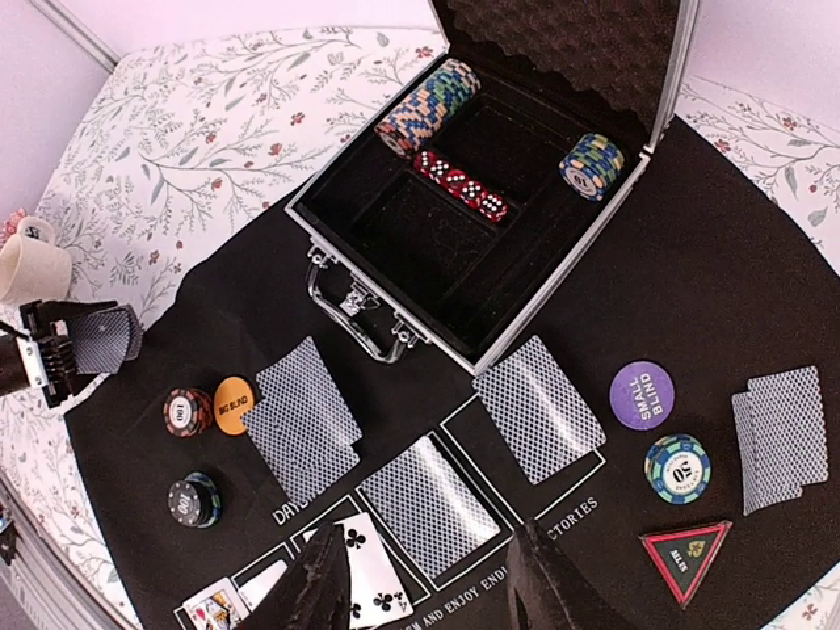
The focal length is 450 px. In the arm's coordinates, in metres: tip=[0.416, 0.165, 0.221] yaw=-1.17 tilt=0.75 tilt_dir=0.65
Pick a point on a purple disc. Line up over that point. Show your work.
Purple disc: at (643, 386)
Spot straight below the gripper: (498, 472)
Offset right in the picture ~ 0.103 m
Offset up in the picture ~ 0.050 m
Picture right, in the arm's axes = (cos(yaw), sin(yaw)) = (cos(-1.17), sin(-1.17)) = (0.390, -0.921)
Picture up, in the arm's axes = (-sin(yaw), cos(yaw)) = (0.921, 0.390)
Move = offset right * picture right + offset up * picture up = 0.103 * (0.390, -0.921) + 0.050 * (0.921, 0.390) = (0.086, -0.075) m
Target = tip + move = (0.416, 0.165) + (0.086, -0.075) = (0.502, 0.090) m
Length of the move = sqrt(0.086**2 + (-0.075)**2) = 0.114 m
Lined up to begin with (within 0.02 m)? 0.114 >= 0.02, so no
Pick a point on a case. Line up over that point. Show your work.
Case: at (570, 68)
Spot straight below the gripper: (498, 472)
Offset right in the picture ~ 0.080 m
Offset up in the picture ~ 0.269 m
Picture right, in the arm's axes = (cos(yaw), sin(yaw)) = (cos(-1.17), sin(-1.17)) = (0.390, -0.921)
Picture up, in the arm's axes = (-sin(yaw), cos(yaw)) = (0.921, 0.390)
Move = offset right * picture right + offset up * picture up = 0.080 * (0.390, -0.921) + 0.269 * (0.921, 0.390) = (0.279, 0.031) m
Target = tip + move = (0.416, 0.165) + (0.279, 0.031) = (0.695, 0.196) m
Length of the move = sqrt(0.279**2 + 0.031**2) = 0.281 m
Lined up to begin with (within 0.02 m)? 0.281 >= 0.02, so no
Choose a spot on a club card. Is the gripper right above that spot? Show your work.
Club card: at (217, 607)
Spot straight below the gripper: (498, 472)
Offset right in the picture ~ -0.236 m
Offset up in the picture ~ -0.130 m
Picture right, in the arm's axes = (cos(yaw), sin(yaw)) = (cos(-1.17), sin(-1.17)) = (0.390, -0.921)
Picture up, in the arm's axes = (-sin(yaw), cos(yaw)) = (0.921, 0.390)
Move = offset right * picture right + offset up * picture up = -0.236 * (0.390, -0.921) + (-0.130) * (0.921, 0.390) = (-0.212, 0.167) m
Target = tip + move = (0.416, 0.165) + (-0.212, 0.167) = (0.204, 0.332) m
Length of the move = sqrt((-0.212)**2 + 0.167**2) = 0.270 m
Lined up (within 0.02 m)? 0.270 >= 0.02, so no
